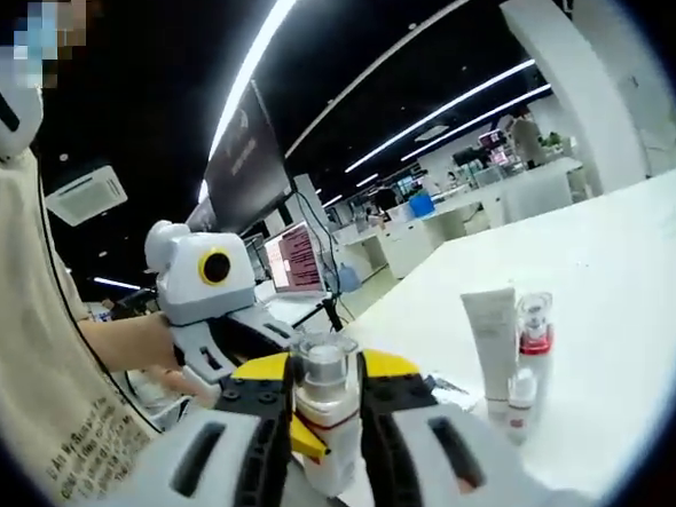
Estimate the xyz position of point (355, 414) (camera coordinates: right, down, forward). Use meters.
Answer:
(0.010, 0.080, 0.099)

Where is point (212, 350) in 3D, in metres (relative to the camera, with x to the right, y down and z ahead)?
(-0.081, 0.064, 0.132)

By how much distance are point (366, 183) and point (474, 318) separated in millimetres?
5426

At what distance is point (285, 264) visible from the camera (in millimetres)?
843

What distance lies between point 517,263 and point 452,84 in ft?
13.40

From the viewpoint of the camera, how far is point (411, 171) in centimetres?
521.8

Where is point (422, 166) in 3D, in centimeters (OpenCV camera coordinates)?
(202.2, -205.4, 520.9)

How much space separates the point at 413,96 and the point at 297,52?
239.0 cm

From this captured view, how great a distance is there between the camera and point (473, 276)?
655mm

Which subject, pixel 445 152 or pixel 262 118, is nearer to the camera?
pixel 262 118

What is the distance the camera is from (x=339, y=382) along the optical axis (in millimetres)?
100

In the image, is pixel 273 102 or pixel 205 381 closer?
pixel 205 381

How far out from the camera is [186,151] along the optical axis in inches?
89.74

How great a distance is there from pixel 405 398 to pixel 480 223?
4226 millimetres

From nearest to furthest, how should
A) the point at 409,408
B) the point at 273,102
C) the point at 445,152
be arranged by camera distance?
1. the point at 409,408
2. the point at 273,102
3. the point at 445,152

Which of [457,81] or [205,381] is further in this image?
[457,81]

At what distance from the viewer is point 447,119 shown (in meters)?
4.56

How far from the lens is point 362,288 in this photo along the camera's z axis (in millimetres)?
3578

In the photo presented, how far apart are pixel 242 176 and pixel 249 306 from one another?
1.975 feet

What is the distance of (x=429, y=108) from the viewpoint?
3.79m

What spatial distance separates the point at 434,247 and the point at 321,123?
8.329ft

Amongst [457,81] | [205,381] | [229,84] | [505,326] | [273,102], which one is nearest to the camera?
[205,381]

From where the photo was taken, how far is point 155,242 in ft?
0.47
